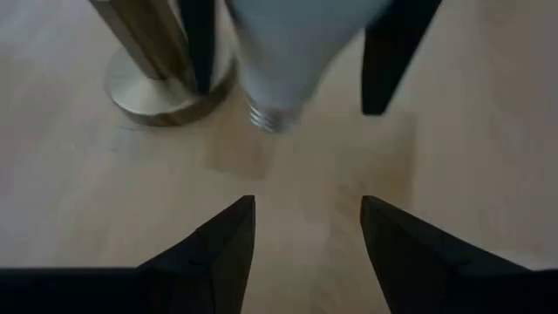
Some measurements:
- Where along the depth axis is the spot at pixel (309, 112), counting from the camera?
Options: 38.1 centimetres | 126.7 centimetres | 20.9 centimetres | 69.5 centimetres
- 20.9 centimetres
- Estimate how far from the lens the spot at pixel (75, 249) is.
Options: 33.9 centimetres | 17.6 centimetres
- 17.6 centimetres
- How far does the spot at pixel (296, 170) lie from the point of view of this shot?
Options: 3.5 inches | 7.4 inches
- 7.4 inches
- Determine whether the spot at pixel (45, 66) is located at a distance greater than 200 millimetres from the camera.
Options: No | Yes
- Yes
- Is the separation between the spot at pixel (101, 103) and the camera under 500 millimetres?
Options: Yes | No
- Yes
